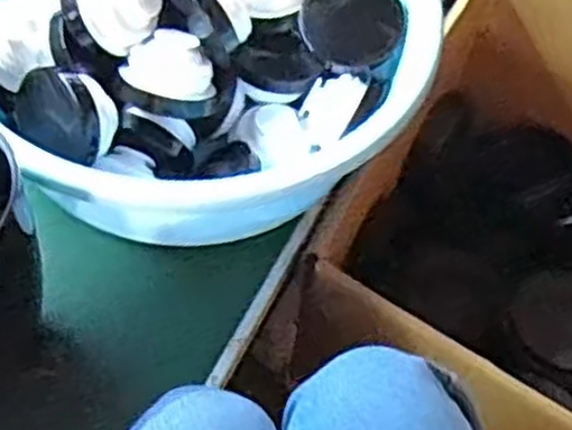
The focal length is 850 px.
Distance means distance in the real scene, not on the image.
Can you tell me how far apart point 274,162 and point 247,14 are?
114mm

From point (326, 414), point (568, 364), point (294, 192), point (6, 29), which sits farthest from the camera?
point (568, 364)

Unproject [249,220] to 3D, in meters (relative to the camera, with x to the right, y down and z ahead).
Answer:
(-0.029, 0.004, 0.658)

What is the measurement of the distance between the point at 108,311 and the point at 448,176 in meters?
0.47

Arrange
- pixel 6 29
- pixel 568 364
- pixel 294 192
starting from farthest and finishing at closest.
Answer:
1. pixel 568 364
2. pixel 294 192
3. pixel 6 29

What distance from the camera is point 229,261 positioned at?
0.68m

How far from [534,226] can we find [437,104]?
0.18 metres

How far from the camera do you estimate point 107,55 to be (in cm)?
60.5

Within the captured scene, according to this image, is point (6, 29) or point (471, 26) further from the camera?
point (471, 26)

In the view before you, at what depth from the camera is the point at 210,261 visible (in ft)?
2.20

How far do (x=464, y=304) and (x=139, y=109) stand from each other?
44.2 centimetres

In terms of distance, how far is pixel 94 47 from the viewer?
59.8 centimetres

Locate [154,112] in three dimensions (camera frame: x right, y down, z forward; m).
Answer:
(-0.096, -0.075, 0.615)

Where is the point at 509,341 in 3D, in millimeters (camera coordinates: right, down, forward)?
(225, 128, 868)

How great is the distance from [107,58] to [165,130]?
0.07m

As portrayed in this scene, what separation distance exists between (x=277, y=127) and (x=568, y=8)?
374 mm

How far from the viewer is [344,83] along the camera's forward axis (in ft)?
2.13

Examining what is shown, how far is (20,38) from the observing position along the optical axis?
1.944ft

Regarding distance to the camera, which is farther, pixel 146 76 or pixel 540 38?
pixel 540 38

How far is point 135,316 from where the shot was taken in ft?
2.09

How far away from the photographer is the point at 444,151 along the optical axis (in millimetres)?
963

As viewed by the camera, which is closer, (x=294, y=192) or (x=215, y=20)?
(x=215, y=20)

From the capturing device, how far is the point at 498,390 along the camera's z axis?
59.1 centimetres
